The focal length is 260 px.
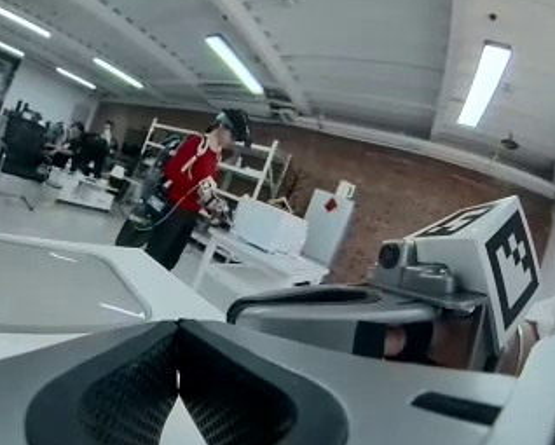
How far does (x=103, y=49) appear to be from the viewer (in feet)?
11.97

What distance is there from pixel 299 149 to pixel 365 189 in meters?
1.24

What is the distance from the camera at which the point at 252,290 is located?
1.56 meters

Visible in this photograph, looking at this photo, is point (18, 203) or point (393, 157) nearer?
point (18, 203)

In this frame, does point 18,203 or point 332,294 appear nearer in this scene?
point 332,294

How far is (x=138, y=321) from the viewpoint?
38.6 cm

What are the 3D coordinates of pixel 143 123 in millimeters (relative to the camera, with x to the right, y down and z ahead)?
(-2588, -2010, 4547)

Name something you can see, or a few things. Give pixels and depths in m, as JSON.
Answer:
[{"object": "dish", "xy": [27, 280], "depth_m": 0.289}]

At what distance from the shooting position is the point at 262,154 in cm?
437.2

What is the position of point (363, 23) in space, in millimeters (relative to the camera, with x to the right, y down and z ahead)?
(954, -1809, 2201)

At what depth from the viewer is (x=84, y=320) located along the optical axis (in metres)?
0.31

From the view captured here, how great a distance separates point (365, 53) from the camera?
8.681 ft

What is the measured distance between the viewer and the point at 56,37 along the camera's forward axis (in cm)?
303.1

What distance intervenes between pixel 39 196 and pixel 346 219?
4124 mm

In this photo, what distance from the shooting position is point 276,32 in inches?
103.85

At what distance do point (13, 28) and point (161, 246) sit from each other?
5.60m

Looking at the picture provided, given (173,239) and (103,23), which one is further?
(103,23)

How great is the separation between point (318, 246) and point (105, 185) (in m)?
3.18
